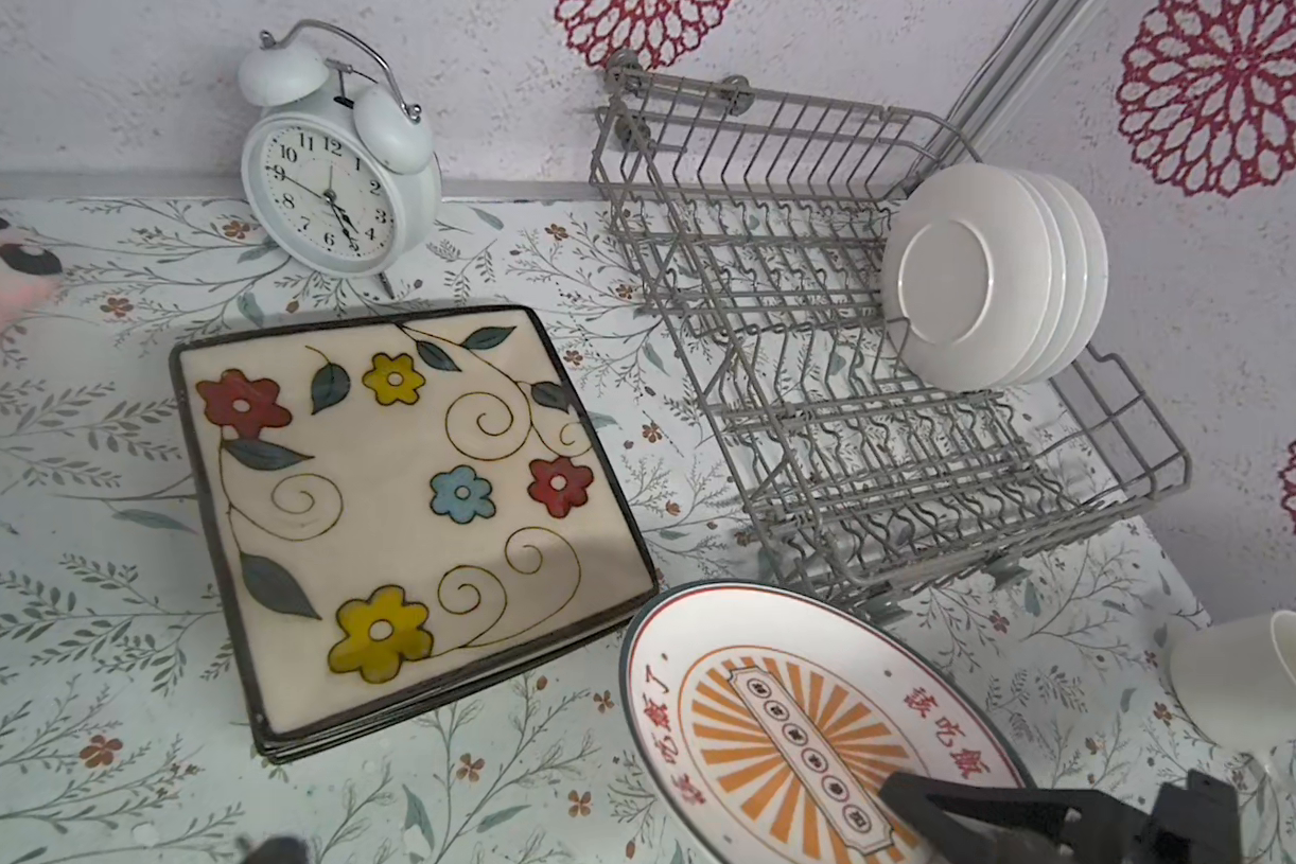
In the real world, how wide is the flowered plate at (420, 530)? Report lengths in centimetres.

21 cm

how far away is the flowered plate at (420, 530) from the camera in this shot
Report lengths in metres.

0.39 m

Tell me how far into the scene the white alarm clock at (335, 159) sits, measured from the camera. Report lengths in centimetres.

44 cm

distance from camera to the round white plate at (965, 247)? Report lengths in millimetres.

606 mm

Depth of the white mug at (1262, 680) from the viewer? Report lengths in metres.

0.55 m

